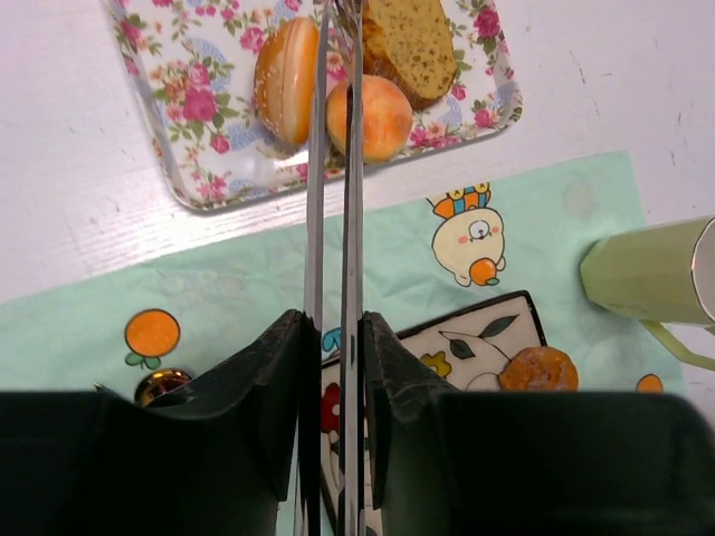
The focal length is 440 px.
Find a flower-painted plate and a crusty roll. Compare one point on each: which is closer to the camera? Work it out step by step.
Flower-painted plate: pixel (190, 50), depth ≈ 30.9 cm
Crusty roll: pixel (284, 73), depth ≈ 27.7 cm
Comparison: 27.7 < 30.9
Closer: crusty roll
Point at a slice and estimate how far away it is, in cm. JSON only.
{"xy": [406, 32], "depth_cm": 33.2}
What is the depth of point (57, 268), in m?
0.28
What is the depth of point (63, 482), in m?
0.03
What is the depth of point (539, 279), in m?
0.39
